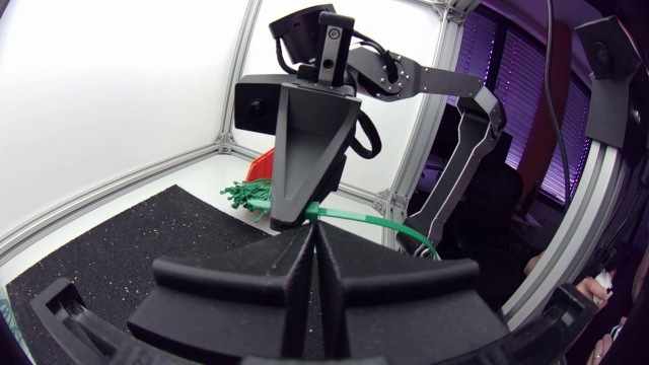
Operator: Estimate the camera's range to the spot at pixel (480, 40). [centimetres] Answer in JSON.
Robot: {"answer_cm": 176.2}
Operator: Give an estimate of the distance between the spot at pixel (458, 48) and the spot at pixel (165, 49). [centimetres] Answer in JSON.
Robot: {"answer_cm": 90.3}
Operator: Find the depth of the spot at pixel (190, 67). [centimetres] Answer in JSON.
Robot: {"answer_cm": 62.2}
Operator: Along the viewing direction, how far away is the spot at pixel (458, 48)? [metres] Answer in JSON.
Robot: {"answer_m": 0.572}
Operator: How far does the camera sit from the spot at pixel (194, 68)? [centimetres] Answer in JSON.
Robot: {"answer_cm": 64.0}
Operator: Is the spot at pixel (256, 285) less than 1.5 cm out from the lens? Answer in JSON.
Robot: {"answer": false}
